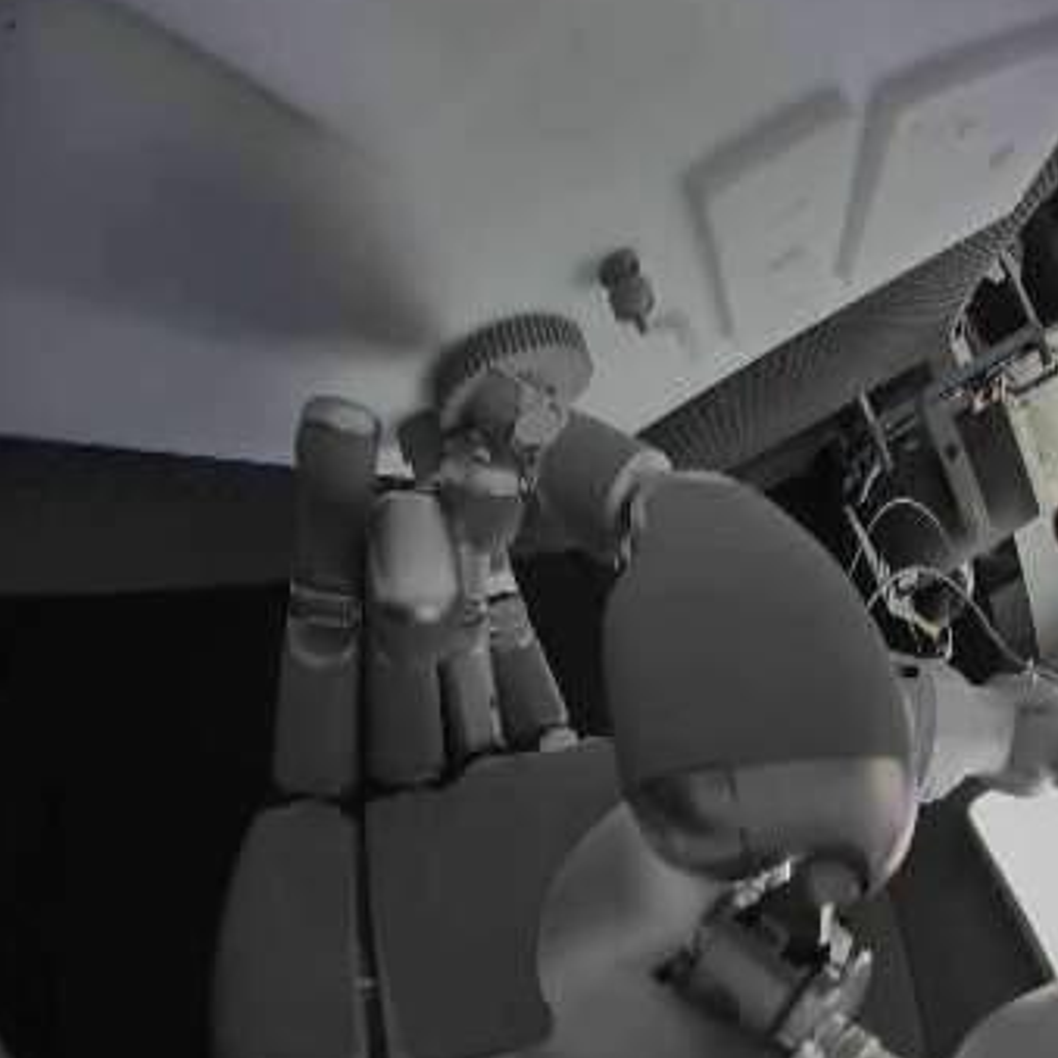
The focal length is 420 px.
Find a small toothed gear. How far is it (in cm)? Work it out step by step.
Location: (550, 354)
Edges: (433, 382), (586, 353)
Size in pixels = sqrt((586 - 433)^2 + (382 - 353)^2) = 156 px
Actual size ≈ 5.4 cm
Distance from the camera = focal length * actual size / size in pixels = 420 * 5.4 / 156 = 14.5 cm
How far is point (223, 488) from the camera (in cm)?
14.5
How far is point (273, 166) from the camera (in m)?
0.057
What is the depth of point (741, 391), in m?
0.312
